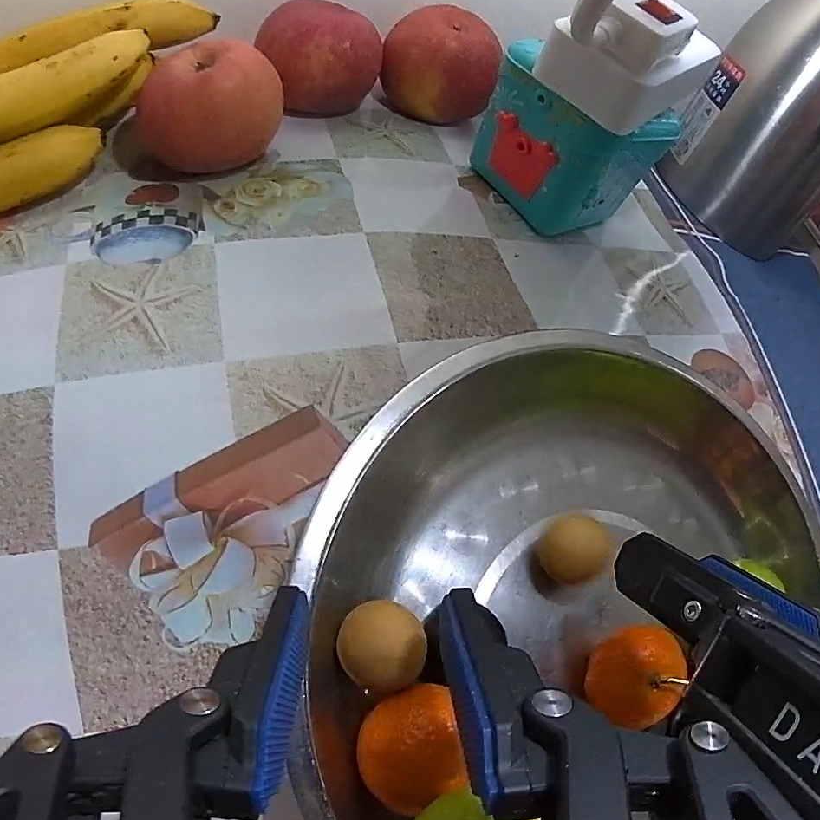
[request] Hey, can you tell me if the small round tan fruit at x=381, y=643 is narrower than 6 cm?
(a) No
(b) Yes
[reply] b
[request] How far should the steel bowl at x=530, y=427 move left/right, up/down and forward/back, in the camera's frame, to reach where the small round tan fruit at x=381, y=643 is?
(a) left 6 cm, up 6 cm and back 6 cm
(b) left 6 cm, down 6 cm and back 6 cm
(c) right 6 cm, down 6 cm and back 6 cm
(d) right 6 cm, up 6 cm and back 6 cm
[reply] b
